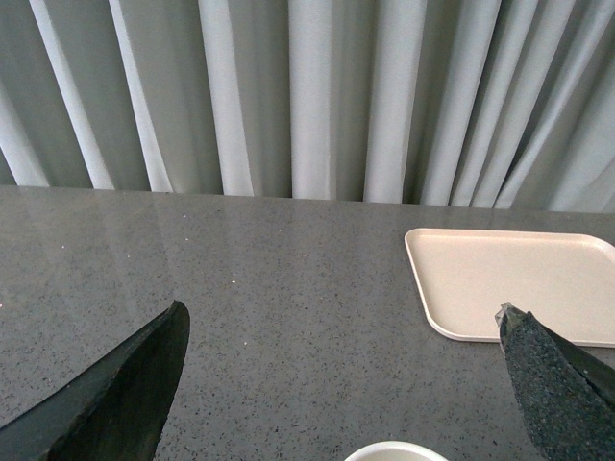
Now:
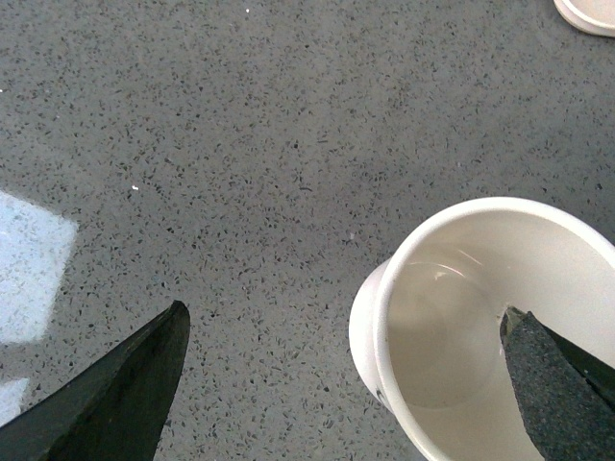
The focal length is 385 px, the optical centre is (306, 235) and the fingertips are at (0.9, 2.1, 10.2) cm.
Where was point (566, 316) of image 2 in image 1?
out of view
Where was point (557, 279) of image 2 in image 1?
out of view
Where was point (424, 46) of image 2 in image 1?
[357, 356]
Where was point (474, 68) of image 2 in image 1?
[391, 367]
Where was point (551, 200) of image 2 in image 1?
[462, 456]
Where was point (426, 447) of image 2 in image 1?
out of view
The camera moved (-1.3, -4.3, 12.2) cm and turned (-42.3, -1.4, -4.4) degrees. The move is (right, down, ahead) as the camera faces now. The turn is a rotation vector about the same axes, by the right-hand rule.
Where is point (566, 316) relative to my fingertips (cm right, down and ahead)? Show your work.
Same point in image 1: out of view, so can't triangulate
Depth ≈ 14.6 cm
Right of the camera = (x − centre x) × depth ÷ focal length = (566 − 306) × 14.6 ÷ 385 = 9.9 cm
Down from the camera = (y − centre y) × depth ÷ focal length = (316 − 235) × 14.6 ÷ 385 = 3.1 cm
Offset = (right, down, depth) − fingertips = (9.9, 3.1, 14.6) − (0.9, 2.1, 10.2) = (9.0, 1.0, 4.4) cm
Would closing now pinch that exact spot? no
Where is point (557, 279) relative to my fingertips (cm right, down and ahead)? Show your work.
Same point in image 1: out of view, so can't triangulate
Depth ≈ 14.3 cm
Right of the camera ≈ 9.5 cm
Down from the camera ≈ 1.6 cm
Offset = (right, down, depth) − fingertips = (9.5, 1.6, 14.3) − (0.9, 2.1, 10.2) = (8.6, -0.5, 4.1) cm
Would closing now pinch that exact spot? no
